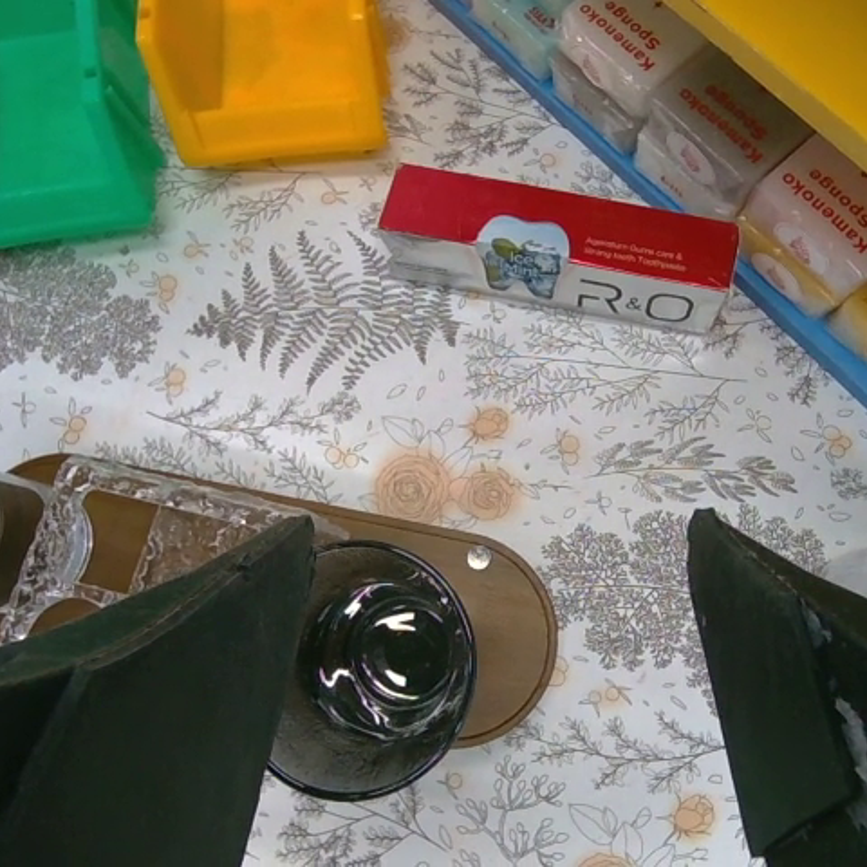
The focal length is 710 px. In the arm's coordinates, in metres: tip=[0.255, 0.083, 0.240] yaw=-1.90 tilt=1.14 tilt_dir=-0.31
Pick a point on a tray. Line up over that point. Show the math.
Tray: at (503, 596)
Going straight down, the gripper lands at: (522, 593)
Gap right in the image ≈ -0.009 m
Gap up in the image ≈ -0.001 m
Image right, in the arm's axes = (cos(yaw), sin(yaw)) = (cos(-1.90), sin(-1.90)) = (-0.323, -0.946)
Image up, in the arm's axes = (-sin(yaw), cos(yaw)) = (0.946, -0.323)
Move = gap right * image right + gap up * image up = -0.009 * (-0.323, -0.946) + (-0.001) * (0.946, -0.323) = (0.002, 0.009) m
Goal = tip + move = (0.255, 0.083) + (0.002, 0.009) = (0.257, 0.092) m
Distance to move = sqrt(0.002^2 + 0.009^2) = 0.009 m
Lined up before moving (within 0.02 m)? 0.009 < 0.02, so yes
